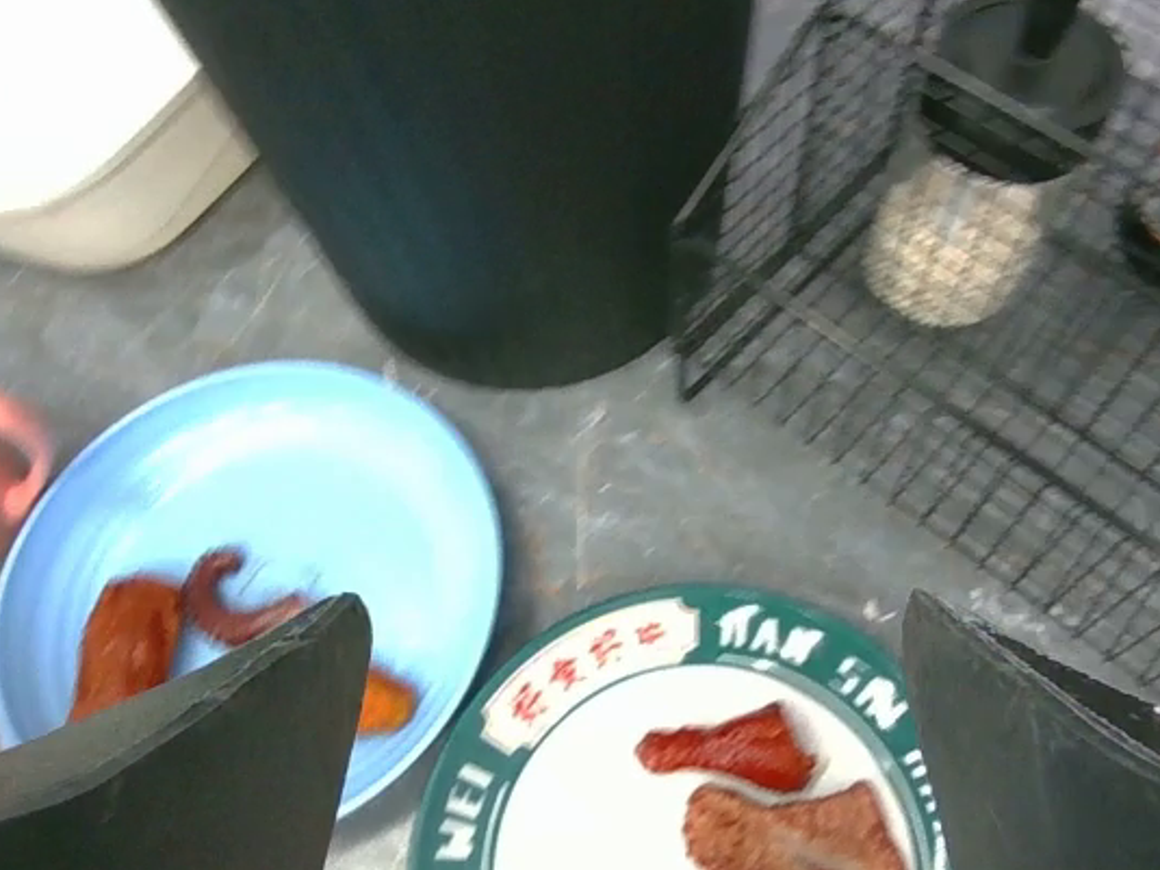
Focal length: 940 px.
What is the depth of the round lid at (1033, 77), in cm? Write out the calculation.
True span ≈ 5.7 cm
Opposite edges: (937, 49), (1116, 102)
Apparent span = √((1116 − 937)² + (102 − 49)²) = 187 px
Distance from the camera = focal length × true span / apparent span = 940 × 5.7 / 187 = 28.7 cm
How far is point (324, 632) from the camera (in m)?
0.129
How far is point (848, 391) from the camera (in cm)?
41.5
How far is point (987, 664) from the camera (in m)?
0.113
